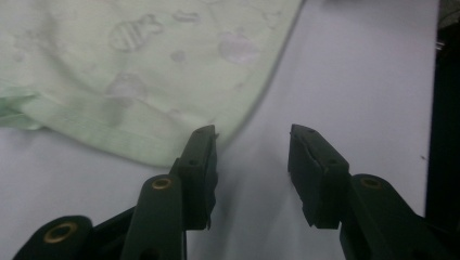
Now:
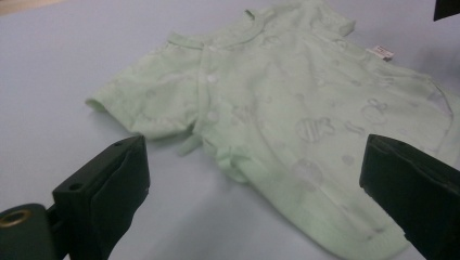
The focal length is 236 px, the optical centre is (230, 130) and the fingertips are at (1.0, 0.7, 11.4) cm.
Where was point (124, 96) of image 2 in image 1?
out of view
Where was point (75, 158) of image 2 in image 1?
out of view
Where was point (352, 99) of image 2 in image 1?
out of view
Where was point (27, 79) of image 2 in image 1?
out of view
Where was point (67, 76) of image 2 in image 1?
out of view
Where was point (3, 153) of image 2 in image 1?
out of view
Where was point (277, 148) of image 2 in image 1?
[85, 72]
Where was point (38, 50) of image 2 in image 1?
out of view
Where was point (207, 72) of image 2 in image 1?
out of view
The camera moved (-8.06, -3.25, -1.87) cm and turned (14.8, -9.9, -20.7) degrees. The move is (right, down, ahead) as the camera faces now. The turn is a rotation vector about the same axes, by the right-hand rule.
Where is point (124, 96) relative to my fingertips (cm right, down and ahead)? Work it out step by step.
In image 1: out of view, so can't triangulate
Estimated depth ≈ 18.9 cm
Right of the camera = (x - centre x) · depth / focal length = (124 - 230) · 18.9 / 236 = -8.5 cm
Down from the camera = (y - centre y) · depth / focal length = (96 - 130) · 18.9 / 236 = -2.7 cm
From the fingertips = (right, down, depth) - fingertips = (-8.5, -2.7, 18.9) - (1.0, 0.7, 11.4) = (-9.5, -3.4, 7.5) cm
Would the fingertips close on that exact spot? no
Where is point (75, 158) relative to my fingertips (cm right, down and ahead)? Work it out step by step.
In image 1: out of view, so can't triangulate
Estimated depth ≈ 15.6 cm
Right of the camera = (x - centre x) · depth / focal length = (75 - 230) · 15.6 / 236 = -10.2 cm
Down from the camera = (y - centre y) · depth / focal length = (158 - 130) · 15.6 / 236 = 1.9 cm
From the fingertips = (right, down, depth) - fingertips = (-10.2, 1.9, 15.6) - (1.0, 0.7, 11.4) = (-11.2, 1.2, 4.2) cm
Would the fingertips close on that exact spot? no
